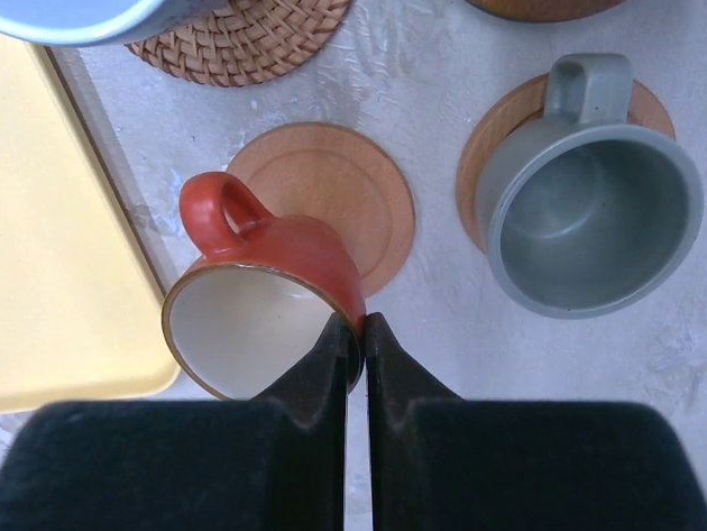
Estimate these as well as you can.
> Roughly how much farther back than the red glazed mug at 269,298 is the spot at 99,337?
Roughly 0.072 meters.
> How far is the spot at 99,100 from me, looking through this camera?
Its depth is about 0.186 meters.
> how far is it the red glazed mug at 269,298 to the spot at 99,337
Somewhere around 0.133 meters.
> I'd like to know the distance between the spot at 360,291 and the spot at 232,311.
That's roughly 0.049 meters.
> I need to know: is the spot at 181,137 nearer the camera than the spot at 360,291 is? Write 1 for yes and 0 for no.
0
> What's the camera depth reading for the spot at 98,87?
The depth is 0.183 meters.
